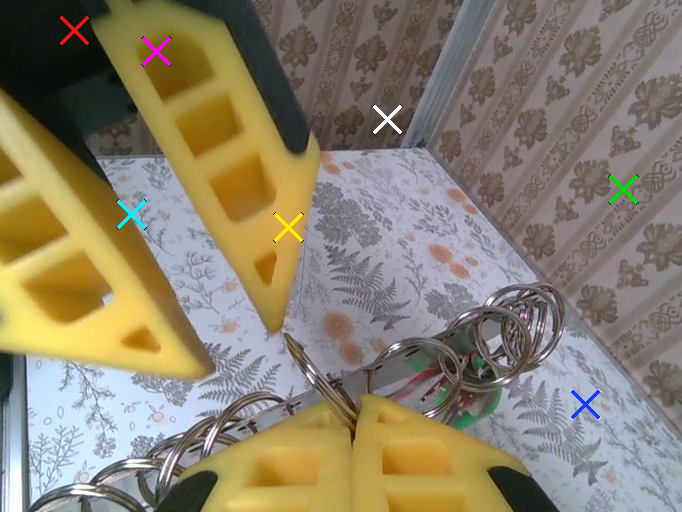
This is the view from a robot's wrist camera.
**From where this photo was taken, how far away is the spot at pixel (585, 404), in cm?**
56.5

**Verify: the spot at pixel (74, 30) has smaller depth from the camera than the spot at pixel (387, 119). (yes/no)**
Yes

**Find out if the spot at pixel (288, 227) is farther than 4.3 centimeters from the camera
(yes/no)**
Yes

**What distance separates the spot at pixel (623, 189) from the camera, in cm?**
62.6

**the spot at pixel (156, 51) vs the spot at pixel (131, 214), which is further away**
spot at pixel (131, 214)

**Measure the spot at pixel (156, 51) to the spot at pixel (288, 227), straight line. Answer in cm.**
3.7

